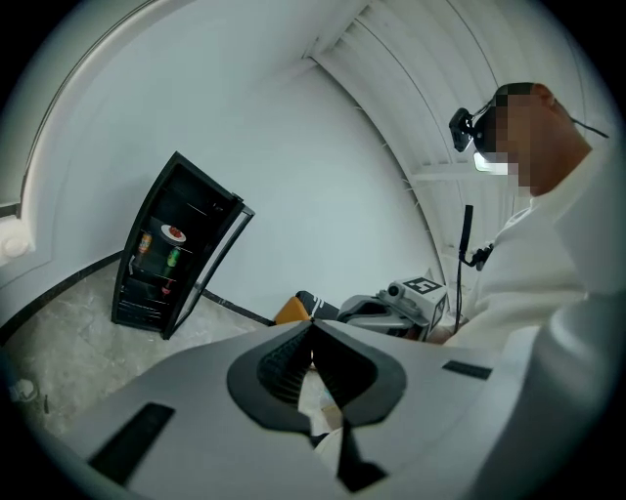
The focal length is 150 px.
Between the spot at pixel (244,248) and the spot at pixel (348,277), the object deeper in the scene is the spot at pixel (348,277).
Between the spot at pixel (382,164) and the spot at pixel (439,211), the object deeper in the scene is the spot at pixel (439,211).
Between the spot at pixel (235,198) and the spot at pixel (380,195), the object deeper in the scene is the spot at pixel (380,195).
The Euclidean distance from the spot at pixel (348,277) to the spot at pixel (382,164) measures 1.55m.
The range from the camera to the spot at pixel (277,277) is 1.52m.
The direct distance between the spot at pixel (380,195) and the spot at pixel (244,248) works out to 1.73m.
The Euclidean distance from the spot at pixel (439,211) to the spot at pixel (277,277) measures 2.76m.
